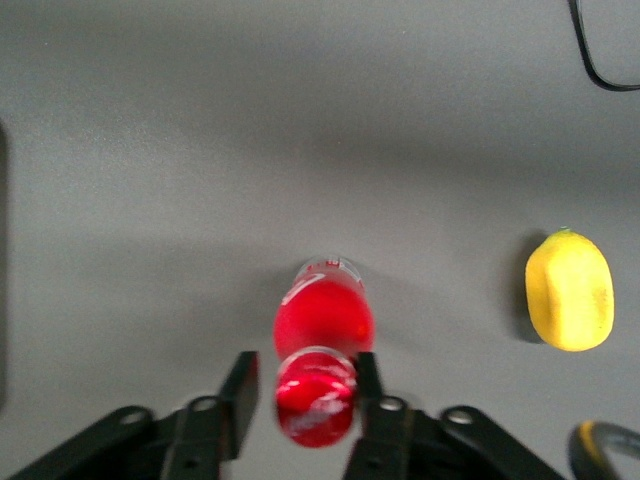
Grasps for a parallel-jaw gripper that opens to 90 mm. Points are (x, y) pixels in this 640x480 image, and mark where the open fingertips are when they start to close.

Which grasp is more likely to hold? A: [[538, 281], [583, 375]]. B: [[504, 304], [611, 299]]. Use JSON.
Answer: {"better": "B", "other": "finger_hits_object"}

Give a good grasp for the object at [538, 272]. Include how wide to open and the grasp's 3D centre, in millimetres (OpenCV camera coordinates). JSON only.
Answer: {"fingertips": [[499, 289], [616, 284]], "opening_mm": 87, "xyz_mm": [173, 34, 283]}

